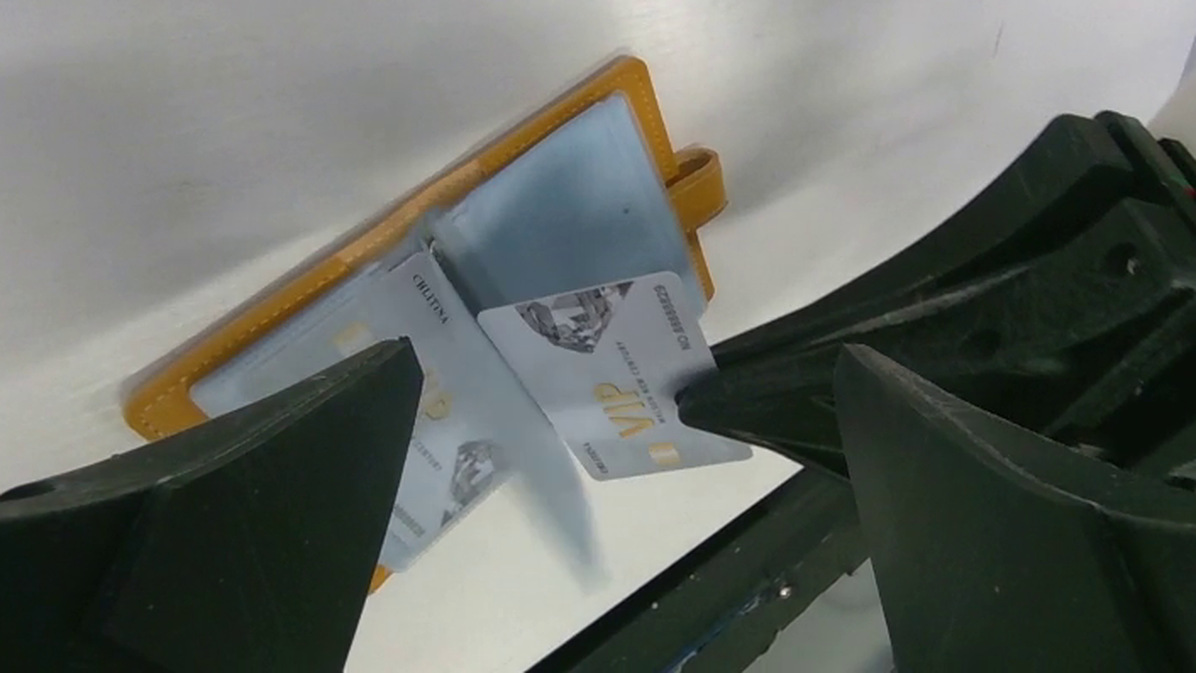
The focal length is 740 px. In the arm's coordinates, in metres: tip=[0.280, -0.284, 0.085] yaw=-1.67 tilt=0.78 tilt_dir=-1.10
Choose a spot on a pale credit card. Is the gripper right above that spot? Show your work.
Pale credit card: at (603, 350)
Where the gripper would land: (464, 233)
Error right in the image ≈ 0.020 m
Error up in the image ≈ -0.029 m
Image right, in the arm's axes = (cos(yaw), sin(yaw)) = (cos(-1.67), sin(-1.67)) = (-0.099, -0.995)
Image up, in the arm's axes = (-sin(yaw), cos(yaw)) = (0.995, -0.099)
Move = error right · image right + error up · image up = 0.020 · (-0.099, -0.995) + (-0.029) · (0.995, -0.099) = (-0.031, -0.017) m
Target = tip + move = (0.280, -0.284) + (-0.031, -0.017) = (0.249, -0.301) m
Length of the move = √((-0.031)² + (-0.017)²) = 0.035 m
Lined up (within 0.02 m)? 0.035 ≥ 0.02, so no
